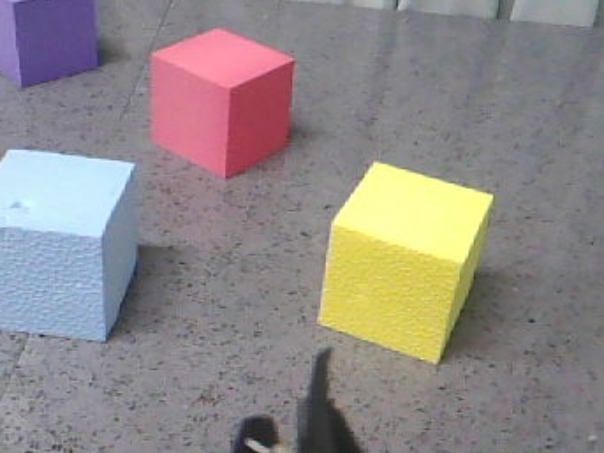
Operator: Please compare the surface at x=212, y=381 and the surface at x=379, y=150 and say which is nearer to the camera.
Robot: the surface at x=212, y=381
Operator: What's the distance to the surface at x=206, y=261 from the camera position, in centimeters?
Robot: around 44.6 centimetres
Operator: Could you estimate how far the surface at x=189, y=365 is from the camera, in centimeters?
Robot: around 38.3 centimetres
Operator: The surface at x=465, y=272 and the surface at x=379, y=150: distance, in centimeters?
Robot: around 18.8 centimetres
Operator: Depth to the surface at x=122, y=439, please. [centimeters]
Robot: around 34.5 centimetres
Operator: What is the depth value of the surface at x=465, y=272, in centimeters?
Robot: around 38.7 centimetres
